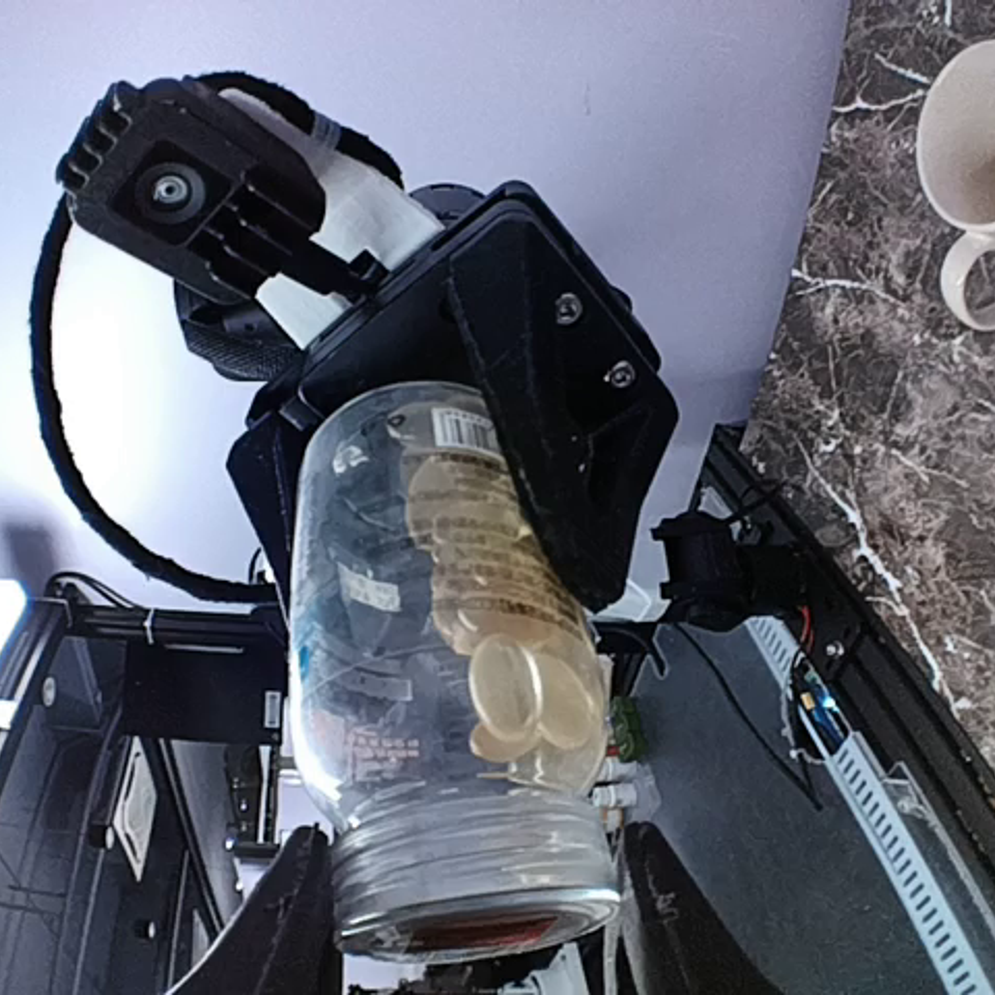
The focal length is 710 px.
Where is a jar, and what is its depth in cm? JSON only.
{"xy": [446, 683], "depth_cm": 9.2}
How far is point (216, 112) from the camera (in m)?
0.119
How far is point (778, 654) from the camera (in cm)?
59.6
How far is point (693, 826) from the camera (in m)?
0.715
